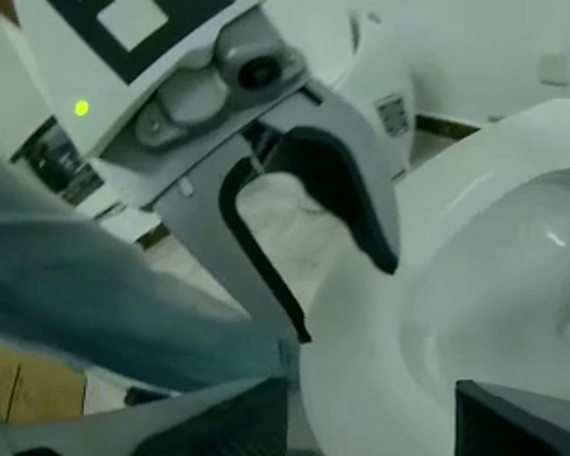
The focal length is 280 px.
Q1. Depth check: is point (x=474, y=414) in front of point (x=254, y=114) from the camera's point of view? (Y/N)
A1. Y

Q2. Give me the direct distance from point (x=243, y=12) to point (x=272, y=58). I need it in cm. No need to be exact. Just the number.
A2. 3

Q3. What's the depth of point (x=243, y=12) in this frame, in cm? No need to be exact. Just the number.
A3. 12

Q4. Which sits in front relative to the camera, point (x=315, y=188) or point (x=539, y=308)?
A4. point (x=315, y=188)

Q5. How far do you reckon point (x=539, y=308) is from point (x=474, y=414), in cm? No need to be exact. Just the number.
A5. 40

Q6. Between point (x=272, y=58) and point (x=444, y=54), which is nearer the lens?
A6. point (x=272, y=58)

